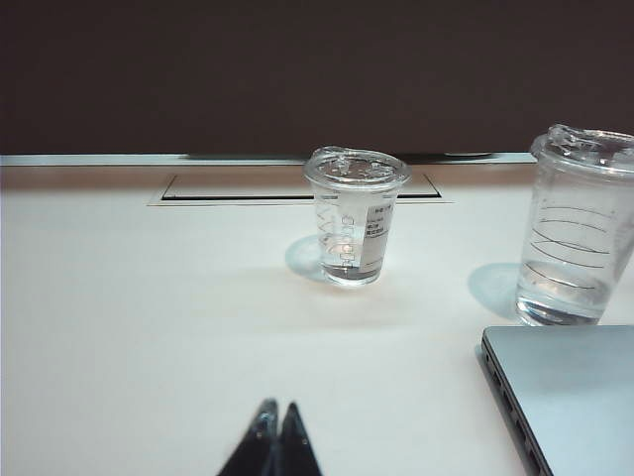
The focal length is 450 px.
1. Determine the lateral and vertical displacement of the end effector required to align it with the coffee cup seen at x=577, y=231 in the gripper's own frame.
Right: 183 millimetres and down: 69 millimetres.
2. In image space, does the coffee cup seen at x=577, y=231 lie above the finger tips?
Yes.
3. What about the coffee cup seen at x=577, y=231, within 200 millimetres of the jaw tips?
No.
